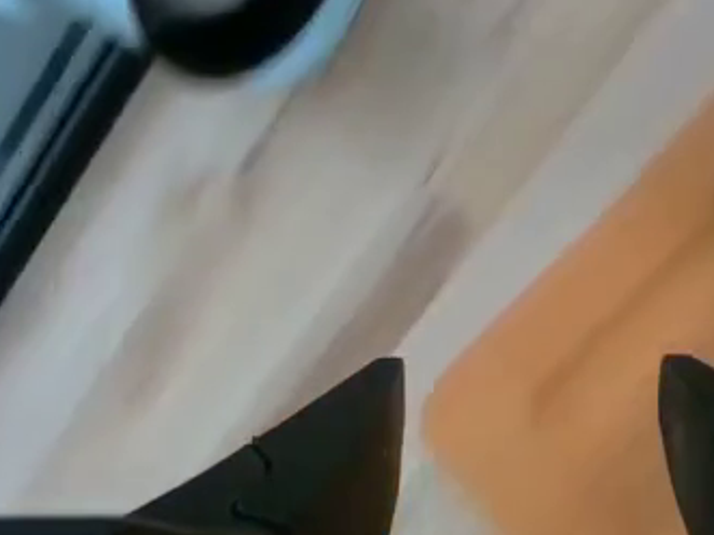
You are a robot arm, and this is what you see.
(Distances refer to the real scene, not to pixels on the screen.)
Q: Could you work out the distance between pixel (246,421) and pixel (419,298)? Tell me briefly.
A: Roughly 10.7 cm.
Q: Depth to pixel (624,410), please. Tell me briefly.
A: Roughly 24.5 cm.
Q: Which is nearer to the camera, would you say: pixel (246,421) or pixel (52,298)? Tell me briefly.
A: That would be pixel (246,421).
